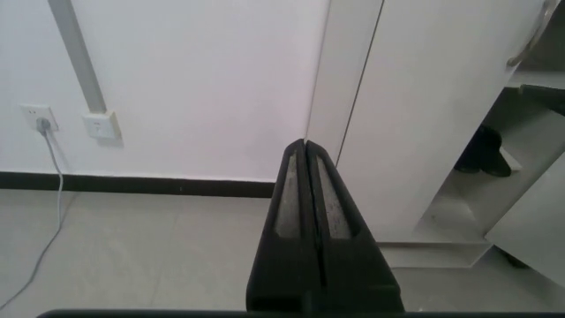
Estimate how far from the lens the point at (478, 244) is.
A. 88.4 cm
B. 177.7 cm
A
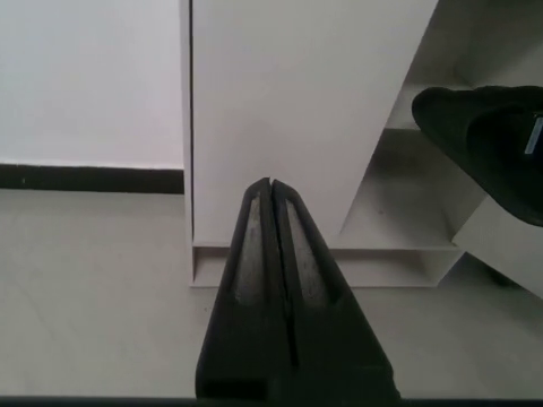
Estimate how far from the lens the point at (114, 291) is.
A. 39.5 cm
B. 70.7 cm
B
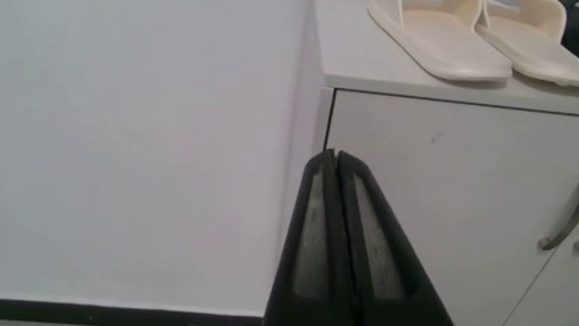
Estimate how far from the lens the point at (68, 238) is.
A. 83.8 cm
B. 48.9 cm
A
